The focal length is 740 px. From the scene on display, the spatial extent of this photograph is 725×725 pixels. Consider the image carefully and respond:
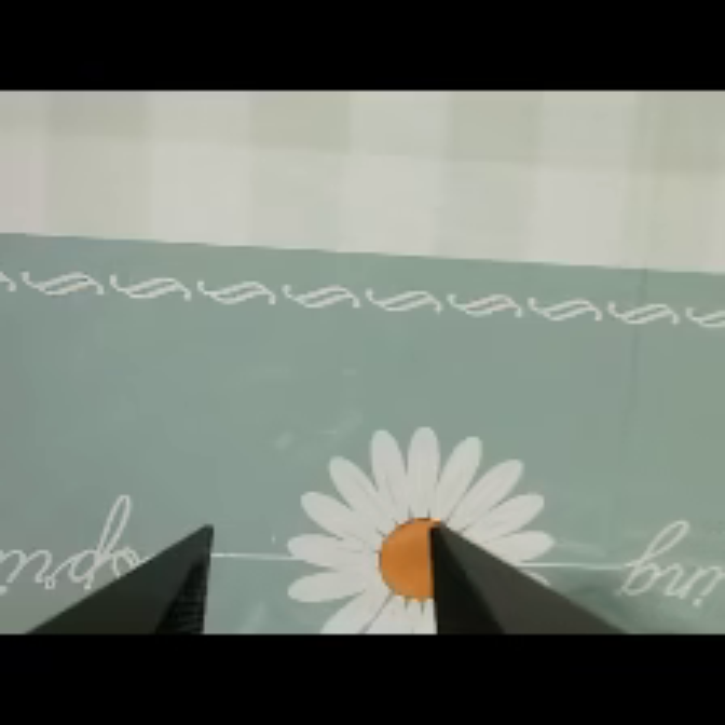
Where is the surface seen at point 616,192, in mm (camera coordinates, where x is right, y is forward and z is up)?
(130, 320, 91)

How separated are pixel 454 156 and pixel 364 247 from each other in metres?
0.053

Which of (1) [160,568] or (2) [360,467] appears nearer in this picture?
(1) [160,568]

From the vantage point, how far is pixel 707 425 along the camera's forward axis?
0.340 m

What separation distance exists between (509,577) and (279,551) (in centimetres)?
18.5

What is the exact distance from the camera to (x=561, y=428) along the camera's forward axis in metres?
0.334

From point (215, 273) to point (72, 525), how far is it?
4.93 inches

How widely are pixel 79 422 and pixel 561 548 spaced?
0.223 m

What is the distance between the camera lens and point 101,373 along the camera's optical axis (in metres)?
0.313

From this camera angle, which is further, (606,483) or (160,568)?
(606,483)

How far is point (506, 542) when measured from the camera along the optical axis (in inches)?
13.38

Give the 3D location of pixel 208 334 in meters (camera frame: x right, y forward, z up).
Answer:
(-0.045, 0.315, 0.030)

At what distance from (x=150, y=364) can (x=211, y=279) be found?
44mm

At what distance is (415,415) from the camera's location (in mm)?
328

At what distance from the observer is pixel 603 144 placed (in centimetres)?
31.6

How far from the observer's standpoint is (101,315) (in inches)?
12.16

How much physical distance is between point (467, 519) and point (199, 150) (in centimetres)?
19.8

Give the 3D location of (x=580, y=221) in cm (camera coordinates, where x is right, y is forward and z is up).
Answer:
(11.5, 32.1, 7.9)

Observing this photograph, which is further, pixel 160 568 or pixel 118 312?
pixel 118 312

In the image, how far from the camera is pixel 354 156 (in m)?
0.308

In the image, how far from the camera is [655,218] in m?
0.324
